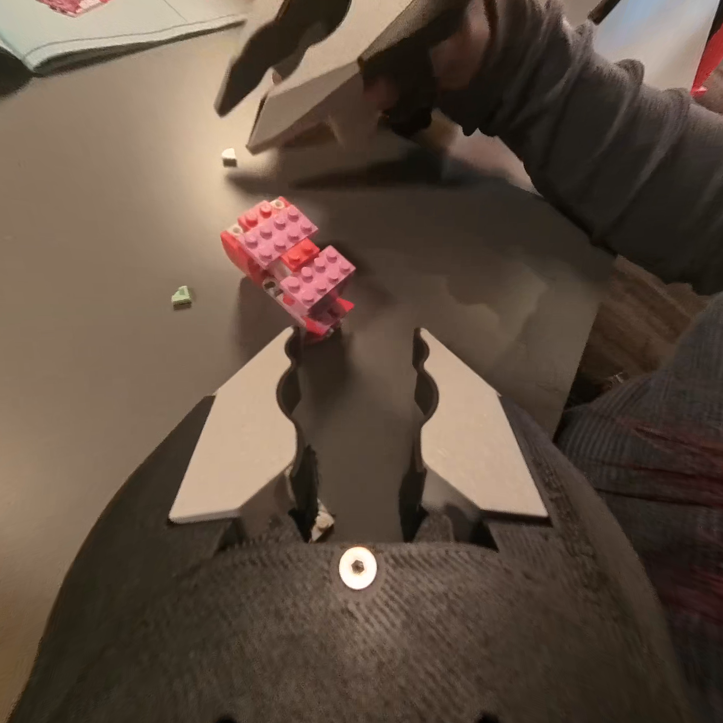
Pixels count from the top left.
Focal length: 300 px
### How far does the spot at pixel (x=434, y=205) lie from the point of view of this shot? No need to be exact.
Maybe 22 centimeters.

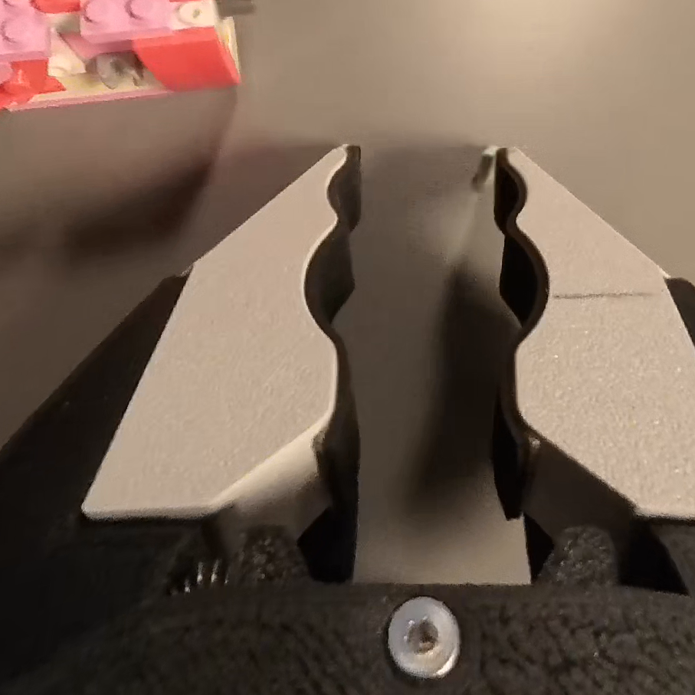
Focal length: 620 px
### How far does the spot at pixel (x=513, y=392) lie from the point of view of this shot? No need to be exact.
Maybe 8 centimeters.

